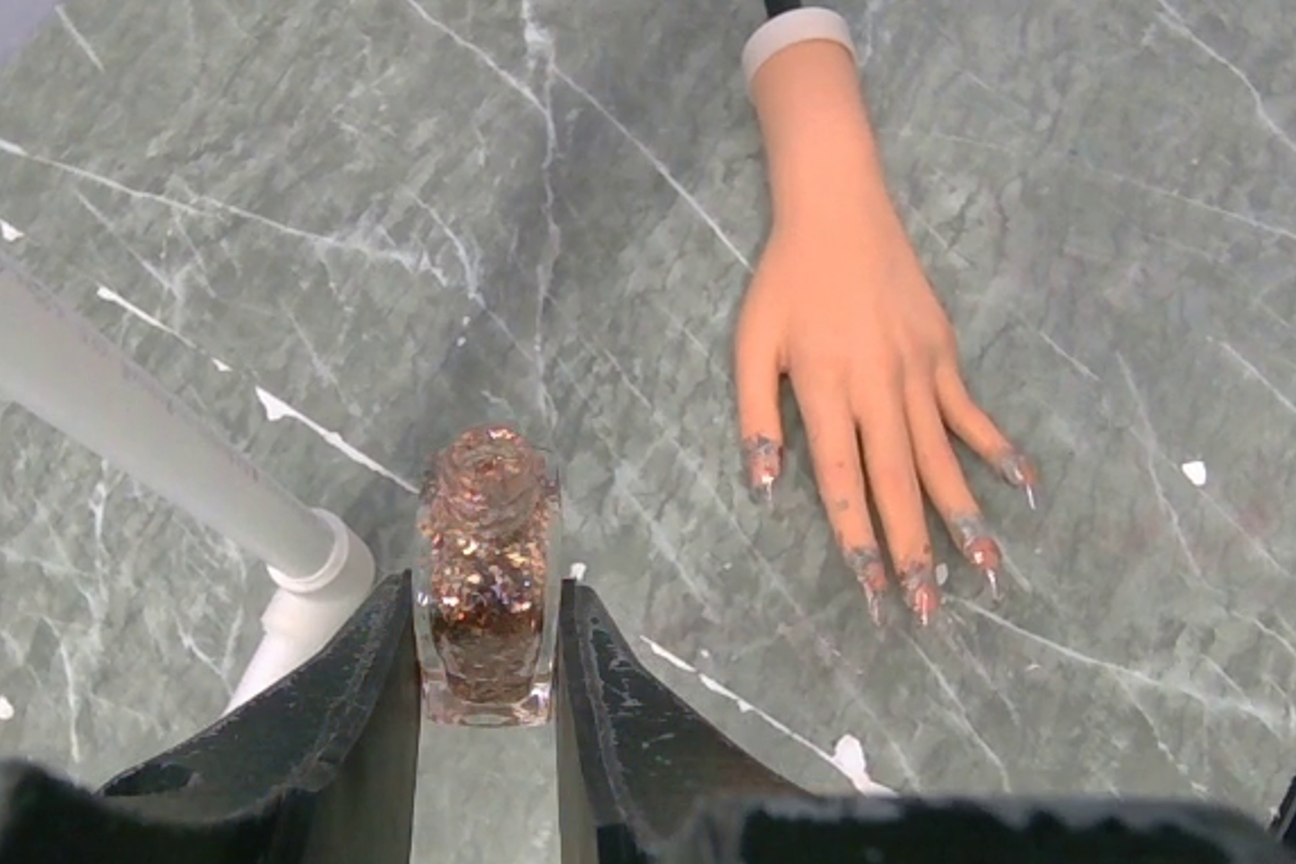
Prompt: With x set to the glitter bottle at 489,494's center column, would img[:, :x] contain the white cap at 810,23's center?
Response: no

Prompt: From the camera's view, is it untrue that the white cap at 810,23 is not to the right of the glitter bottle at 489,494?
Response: yes

